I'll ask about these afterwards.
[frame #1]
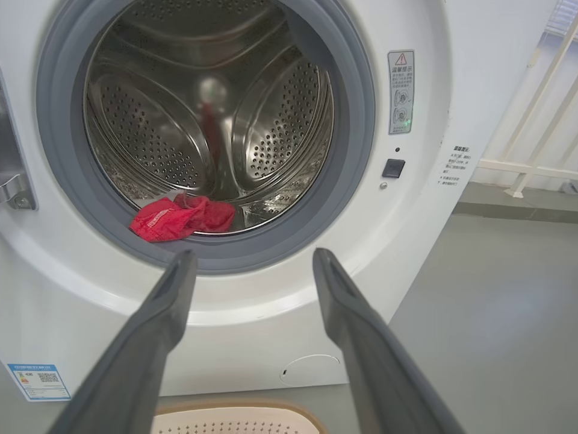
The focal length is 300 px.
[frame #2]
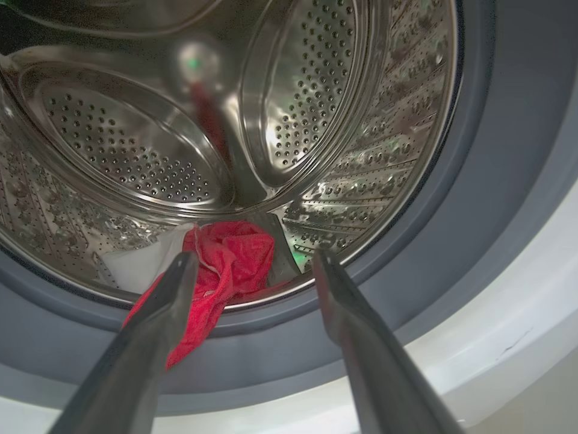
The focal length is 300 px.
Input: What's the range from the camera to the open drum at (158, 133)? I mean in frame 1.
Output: approximately 22.9in
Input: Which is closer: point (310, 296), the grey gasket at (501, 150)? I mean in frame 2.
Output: the grey gasket at (501, 150)
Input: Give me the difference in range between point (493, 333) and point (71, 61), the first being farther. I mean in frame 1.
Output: approximately 22.5in
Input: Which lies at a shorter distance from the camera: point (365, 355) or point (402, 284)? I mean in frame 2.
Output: point (365, 355)
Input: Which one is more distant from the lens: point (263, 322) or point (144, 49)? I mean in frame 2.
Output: point (144, 49)
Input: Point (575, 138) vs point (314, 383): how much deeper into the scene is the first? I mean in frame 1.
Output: approximately 33.1in
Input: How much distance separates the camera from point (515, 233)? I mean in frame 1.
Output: approximately 49.7in
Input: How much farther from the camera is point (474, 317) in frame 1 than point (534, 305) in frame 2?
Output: 24.1in
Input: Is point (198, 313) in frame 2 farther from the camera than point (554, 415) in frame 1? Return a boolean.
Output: false
